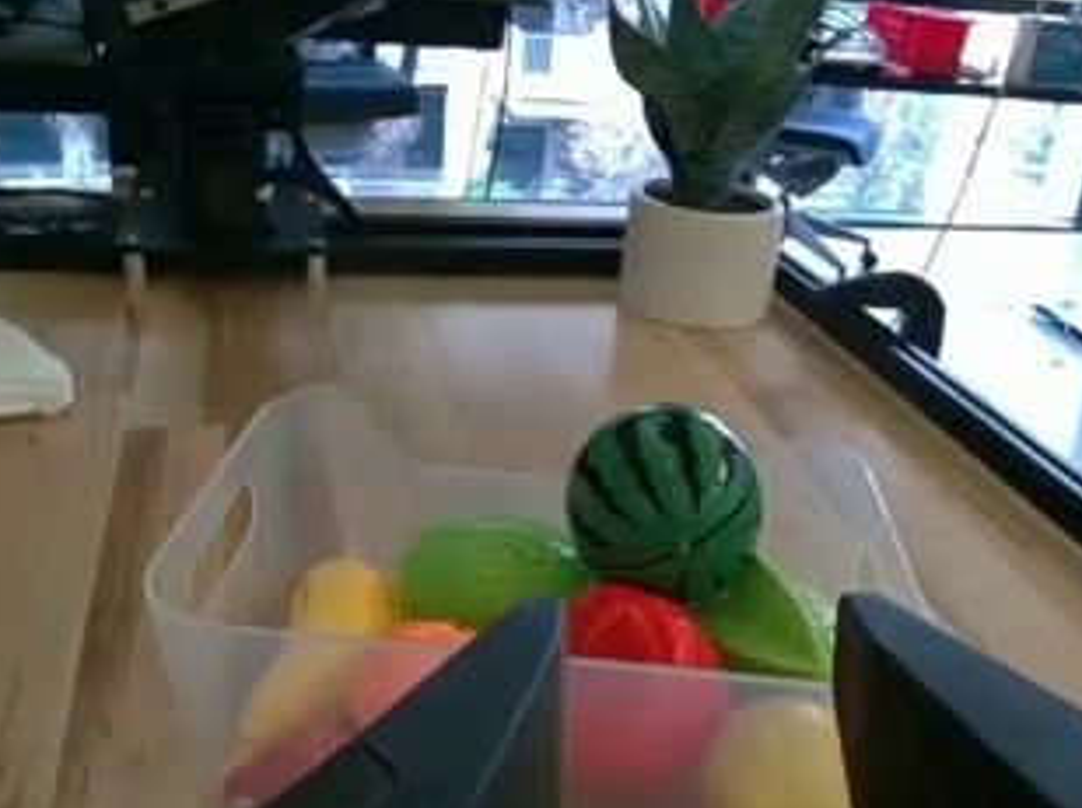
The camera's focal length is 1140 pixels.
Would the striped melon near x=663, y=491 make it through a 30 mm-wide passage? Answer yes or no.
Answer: no
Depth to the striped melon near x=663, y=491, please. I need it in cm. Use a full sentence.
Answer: The depth of the striped melon near x=663, y=491 is 34.1 cm.
